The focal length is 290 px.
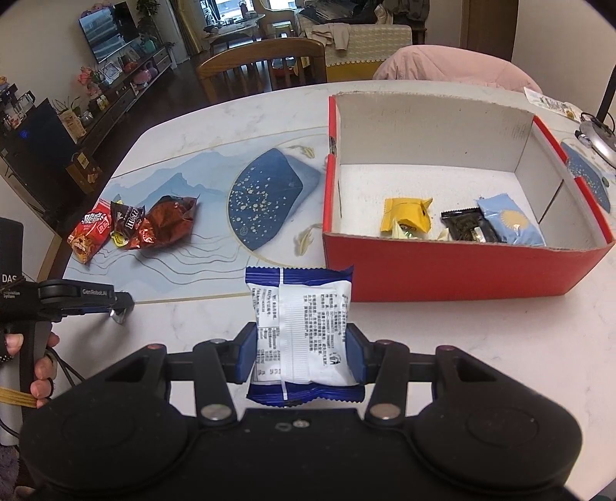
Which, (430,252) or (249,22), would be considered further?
(249,22)

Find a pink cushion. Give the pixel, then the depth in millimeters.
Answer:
(454, 61), 561 millimeters

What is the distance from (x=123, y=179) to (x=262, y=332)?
0.506 meters

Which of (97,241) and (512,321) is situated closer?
(512,321)

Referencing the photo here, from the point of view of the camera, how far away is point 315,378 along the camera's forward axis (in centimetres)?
12.8

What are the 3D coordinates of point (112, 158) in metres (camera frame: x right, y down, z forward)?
(-1.690, -0.924, 2.023)

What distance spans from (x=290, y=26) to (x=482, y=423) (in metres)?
4.557

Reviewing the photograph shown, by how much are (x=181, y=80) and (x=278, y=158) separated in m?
3.626

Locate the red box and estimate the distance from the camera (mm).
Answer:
(442, 273), 205 mm

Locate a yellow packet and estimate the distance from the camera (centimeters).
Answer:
(406,216), 28.6 centimeters

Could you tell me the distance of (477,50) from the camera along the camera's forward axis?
56.16 inches

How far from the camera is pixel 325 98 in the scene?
0.493 meters

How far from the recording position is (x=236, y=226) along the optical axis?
346 mm

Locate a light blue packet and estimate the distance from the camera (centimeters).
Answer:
(510, 225), 23.9 centimeters

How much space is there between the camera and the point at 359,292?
252 millimetres

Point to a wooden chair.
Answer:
(261, 65)

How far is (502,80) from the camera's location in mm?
513

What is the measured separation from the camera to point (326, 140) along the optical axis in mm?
414

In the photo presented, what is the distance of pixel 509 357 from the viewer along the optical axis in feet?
0.694

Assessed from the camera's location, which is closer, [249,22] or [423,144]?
[423,144]

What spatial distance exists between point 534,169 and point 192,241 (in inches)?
18.18

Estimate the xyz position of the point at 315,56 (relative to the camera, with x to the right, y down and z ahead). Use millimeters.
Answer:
(40, -680, 768)

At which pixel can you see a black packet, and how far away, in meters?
(467, 225), 0.262 meters
